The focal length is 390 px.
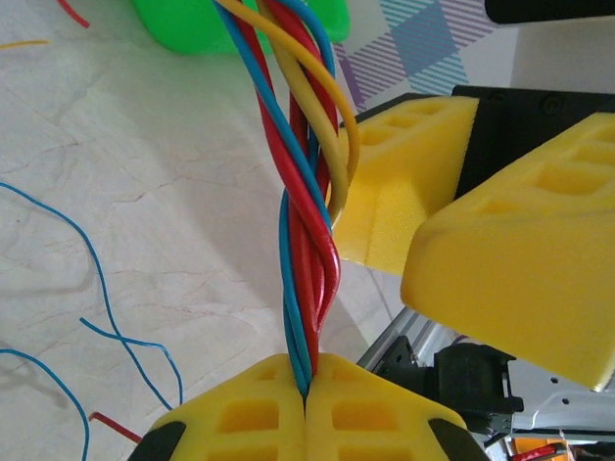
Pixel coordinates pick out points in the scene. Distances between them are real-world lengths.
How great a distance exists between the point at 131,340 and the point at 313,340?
0.219 metres

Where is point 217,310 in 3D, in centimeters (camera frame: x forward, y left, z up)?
(31.1, 7.3, -6.5)

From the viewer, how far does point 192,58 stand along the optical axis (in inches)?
14.48

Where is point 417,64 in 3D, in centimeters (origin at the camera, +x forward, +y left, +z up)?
(65.5, -18.7, 28.3)

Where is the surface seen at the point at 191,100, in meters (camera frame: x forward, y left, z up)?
(0.352, 0.107, 0.120)

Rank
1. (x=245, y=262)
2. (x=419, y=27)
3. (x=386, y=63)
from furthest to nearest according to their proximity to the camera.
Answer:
(x=386, y=63), (x=419, y=27), (x=245, y=262)

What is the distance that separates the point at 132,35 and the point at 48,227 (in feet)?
0.607

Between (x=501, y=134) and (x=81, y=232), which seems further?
(x=81, y=232)

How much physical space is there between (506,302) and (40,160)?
0.890ft

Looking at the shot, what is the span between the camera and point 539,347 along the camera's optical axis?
5.8 centimetres

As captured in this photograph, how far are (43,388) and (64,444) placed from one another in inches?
1.31

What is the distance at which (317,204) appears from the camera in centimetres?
6.6

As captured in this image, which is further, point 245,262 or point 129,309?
point 245,262

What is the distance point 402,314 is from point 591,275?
0.542m

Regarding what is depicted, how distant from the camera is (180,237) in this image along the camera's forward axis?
0.993ft

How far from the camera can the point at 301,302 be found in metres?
0.070

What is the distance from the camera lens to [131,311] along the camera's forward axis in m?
0.255

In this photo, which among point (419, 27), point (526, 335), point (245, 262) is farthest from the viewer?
point (419, 27)

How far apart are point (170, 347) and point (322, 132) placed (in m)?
0.251

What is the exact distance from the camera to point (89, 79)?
0.907ft

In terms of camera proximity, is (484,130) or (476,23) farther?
(476,23)

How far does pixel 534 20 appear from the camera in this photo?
12.1cm

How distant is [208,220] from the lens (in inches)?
12.96
